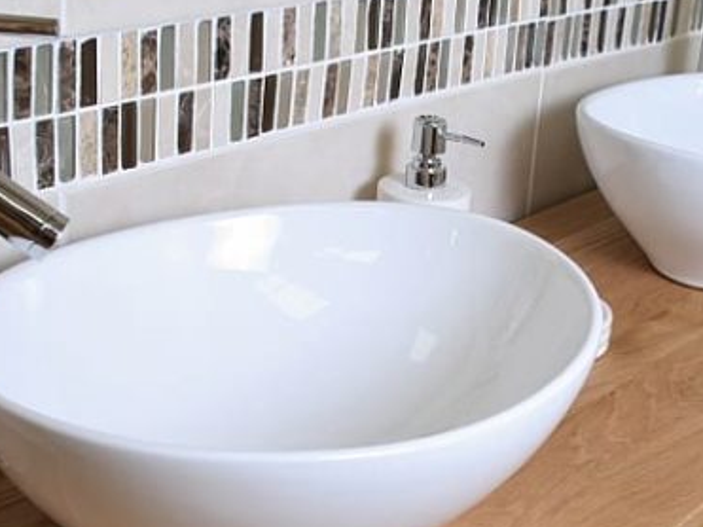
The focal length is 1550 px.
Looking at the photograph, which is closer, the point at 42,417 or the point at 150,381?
the point at 42,417

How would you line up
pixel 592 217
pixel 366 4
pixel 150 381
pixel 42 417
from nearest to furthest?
pixel 42 417 < pixel 150 381 < pixel 366 4 < pixel 592 217

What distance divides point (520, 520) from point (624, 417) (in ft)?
0.66

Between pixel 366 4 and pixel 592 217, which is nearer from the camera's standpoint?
pixel 366 4

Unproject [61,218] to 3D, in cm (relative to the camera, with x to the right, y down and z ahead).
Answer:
(-16, -2, 88)

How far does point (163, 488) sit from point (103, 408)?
0.24 metres

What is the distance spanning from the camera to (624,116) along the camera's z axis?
5.27ft

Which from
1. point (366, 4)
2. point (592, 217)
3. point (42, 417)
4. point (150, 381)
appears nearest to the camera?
point (42, 417)

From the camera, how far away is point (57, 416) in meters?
0.99

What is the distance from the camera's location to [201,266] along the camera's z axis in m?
1.13

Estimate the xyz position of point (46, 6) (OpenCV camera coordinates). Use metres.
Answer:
(-0.21, -0.17, 1.07)

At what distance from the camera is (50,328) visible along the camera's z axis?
3.36 feet

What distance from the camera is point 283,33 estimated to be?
4.17 ft

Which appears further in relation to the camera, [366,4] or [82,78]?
[366,4]

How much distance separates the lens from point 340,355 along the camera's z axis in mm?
1143

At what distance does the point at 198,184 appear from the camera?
1242 millimetres

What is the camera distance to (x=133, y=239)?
1103mm

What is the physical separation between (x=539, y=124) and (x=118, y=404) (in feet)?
2.39

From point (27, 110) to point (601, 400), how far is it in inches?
20.0

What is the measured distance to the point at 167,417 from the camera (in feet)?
3.49

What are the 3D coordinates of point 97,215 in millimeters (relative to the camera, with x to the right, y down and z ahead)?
(-189, -36, 1169)

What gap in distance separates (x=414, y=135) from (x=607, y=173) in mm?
235

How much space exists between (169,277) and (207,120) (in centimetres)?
17
